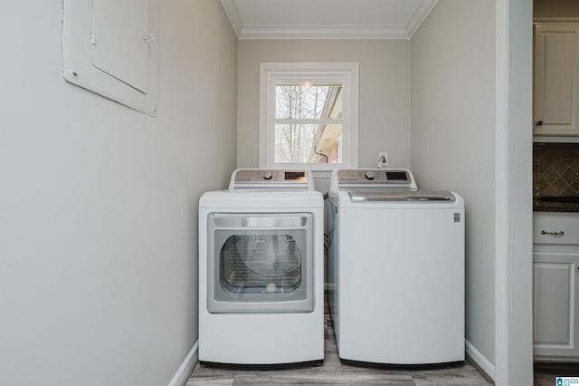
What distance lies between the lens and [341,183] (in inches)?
83.0

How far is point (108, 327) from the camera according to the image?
33.7 inches

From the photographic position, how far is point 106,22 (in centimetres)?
81

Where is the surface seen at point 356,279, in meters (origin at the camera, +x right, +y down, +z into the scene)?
(0.36, 0.47, 1.49)

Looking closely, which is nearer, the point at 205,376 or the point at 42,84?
the point at 42,84

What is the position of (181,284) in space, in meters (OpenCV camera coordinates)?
(-0.54, 0.46, 1.39)

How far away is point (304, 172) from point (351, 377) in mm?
1367

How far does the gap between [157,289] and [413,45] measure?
2.76m

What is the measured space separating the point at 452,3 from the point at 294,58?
1.28 m

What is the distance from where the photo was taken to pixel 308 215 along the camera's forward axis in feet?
4.87

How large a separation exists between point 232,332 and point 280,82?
2209 mm

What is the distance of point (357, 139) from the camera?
2604 mm

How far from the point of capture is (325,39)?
258 cm

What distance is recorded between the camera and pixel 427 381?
1.43 meters

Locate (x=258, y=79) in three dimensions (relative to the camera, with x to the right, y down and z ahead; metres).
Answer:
(-0.30, -1.07, 2.61)

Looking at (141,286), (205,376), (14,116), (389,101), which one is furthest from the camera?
(389,101)

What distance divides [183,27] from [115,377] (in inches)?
59.4

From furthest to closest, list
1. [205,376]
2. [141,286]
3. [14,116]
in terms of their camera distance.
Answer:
[205,376] → [141,286] → [14,116]

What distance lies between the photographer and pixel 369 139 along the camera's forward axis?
262 cm

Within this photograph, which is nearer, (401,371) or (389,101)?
(401,371)

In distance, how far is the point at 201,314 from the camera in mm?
1485

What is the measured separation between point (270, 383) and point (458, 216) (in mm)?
1324

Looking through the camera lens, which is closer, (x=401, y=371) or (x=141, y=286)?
(x=141, y=286)
